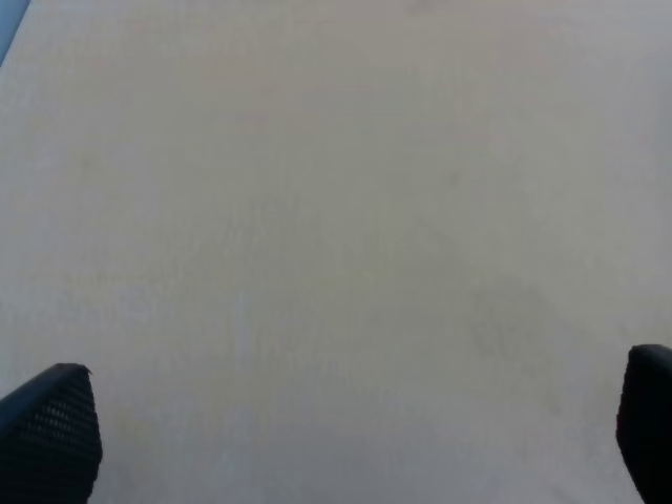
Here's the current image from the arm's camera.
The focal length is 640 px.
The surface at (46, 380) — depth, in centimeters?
10.7 centimeters
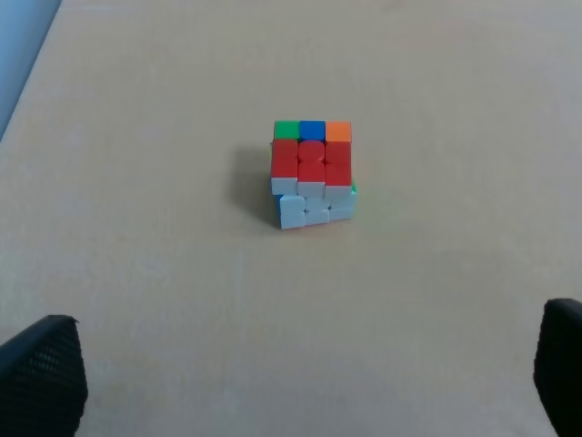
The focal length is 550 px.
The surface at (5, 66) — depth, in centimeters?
50.2 centimeters
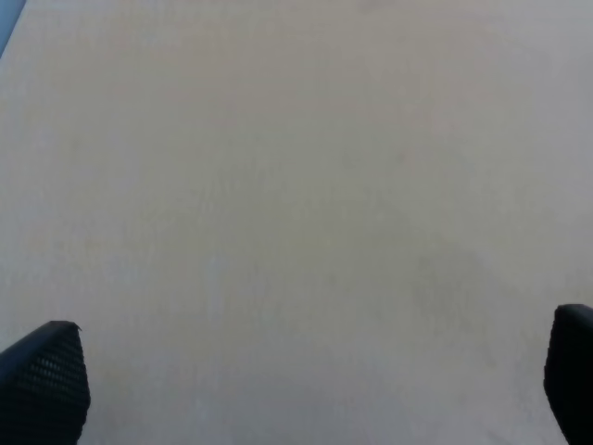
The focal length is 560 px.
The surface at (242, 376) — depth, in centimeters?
35.8 centimeters
